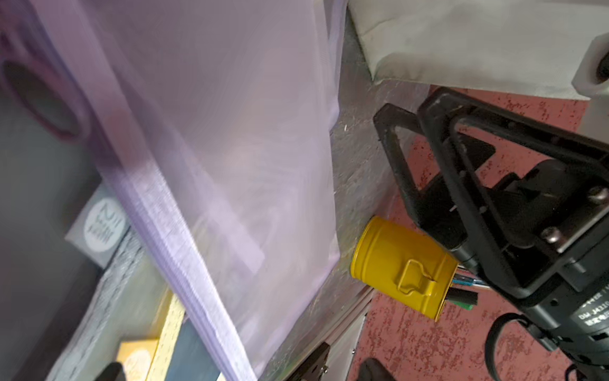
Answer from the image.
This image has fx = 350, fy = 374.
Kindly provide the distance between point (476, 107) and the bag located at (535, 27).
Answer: approx 0.143 metres
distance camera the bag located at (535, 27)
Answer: Roughly 0.260 metres from the viewpoint.
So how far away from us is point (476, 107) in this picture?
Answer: Estimated at 0.162 metres.
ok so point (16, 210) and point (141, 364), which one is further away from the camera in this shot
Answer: My answer is point (141, 364).
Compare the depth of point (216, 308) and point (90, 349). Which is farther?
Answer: I'd go with point (216, 308).
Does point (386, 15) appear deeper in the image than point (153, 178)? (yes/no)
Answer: yes
